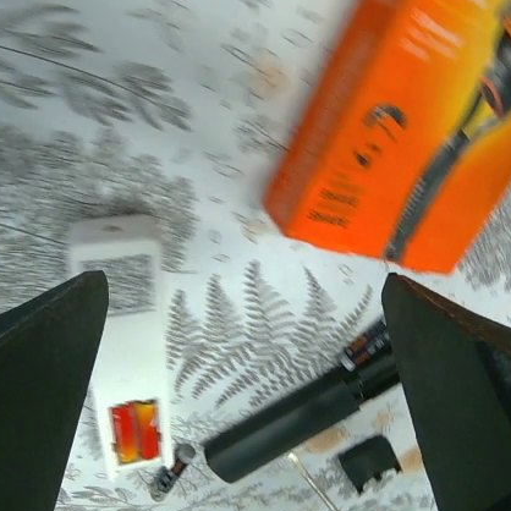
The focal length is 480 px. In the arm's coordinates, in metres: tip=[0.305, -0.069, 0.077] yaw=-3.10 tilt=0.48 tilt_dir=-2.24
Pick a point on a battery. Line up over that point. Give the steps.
Battery: at (168, 477)
Spot straight below the gripper: (199, 200)
Offset right in the image ~ -0.028 m
Offset up in the image ~ -0.178 m
Image right, in the arm's axes = (cos(yaw), sin(yaw)) = (cos(-3.10), sin(-3.10)) = (-0.999, -0.042)
Image up, in the arm's axes = (-sin(yaw), cos(yaw)) = (0.042, -0.999)
Move = offset right * image right + offset up * image up = -0.028 * (-0.999, -0.042) + (-0.178) * (0.042, -0.999) = (0.020, 0.179) m
Target = tip + move = (0.305, -0.069) + (0.020, 0.179) = (0.325, 0.110) m
Distance to move = sqrt(0.020**2 + 0.179**2) = 0.180 m
Lined up already (within 0.02 m)? 0.180 >= 0.02, so no
